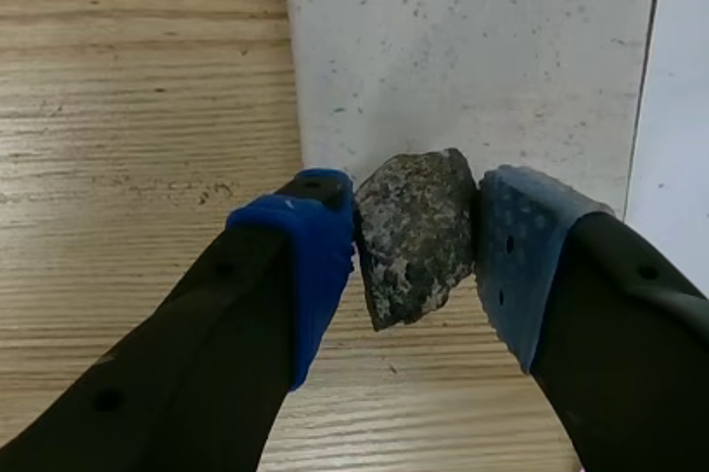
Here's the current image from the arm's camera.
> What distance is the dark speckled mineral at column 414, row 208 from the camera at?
12.7 cm
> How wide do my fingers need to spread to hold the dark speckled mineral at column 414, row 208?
2.3 cm
